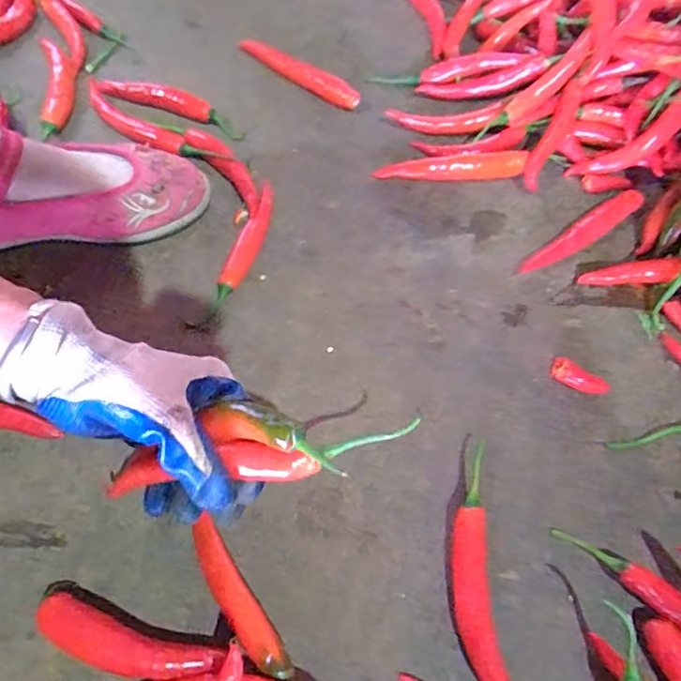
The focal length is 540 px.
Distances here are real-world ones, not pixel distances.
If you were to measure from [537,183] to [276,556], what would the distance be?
39.1 centimetres

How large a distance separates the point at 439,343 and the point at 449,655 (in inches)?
8.31

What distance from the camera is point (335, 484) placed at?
369mm

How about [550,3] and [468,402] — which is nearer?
[468,402]

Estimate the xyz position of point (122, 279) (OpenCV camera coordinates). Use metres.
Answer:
(-0.175, -0.049, 0.437)

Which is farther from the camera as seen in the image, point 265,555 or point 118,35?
point 118,35

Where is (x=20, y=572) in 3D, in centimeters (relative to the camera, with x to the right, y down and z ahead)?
(-19.8, 14.3, 33.6)

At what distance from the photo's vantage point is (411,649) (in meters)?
0.325

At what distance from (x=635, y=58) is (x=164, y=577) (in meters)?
0.568

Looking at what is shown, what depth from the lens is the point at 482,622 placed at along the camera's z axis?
1.042 feet

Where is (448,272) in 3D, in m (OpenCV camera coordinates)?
(0.091, -0.057, 0.456)

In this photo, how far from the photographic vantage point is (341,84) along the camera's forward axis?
0.525 m

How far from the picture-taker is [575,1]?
0.536 m

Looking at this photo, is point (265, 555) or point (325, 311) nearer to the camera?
point (265, 555)

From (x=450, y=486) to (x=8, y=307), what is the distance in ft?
0.945

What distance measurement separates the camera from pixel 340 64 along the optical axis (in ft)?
1.903

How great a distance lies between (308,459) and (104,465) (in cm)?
15.6

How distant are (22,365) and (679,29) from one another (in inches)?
22.02

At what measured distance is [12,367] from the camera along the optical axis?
0.280 metres

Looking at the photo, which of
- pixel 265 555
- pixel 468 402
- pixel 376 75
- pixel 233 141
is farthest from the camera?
pixel 376 75

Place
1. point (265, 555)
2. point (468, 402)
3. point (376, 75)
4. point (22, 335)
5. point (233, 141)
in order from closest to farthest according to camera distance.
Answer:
point (22, 335) < point (265, 555) < point (468, 402) < point (233, 141) < point (376, 75)

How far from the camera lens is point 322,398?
0.398 m

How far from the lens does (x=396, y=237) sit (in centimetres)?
47.2
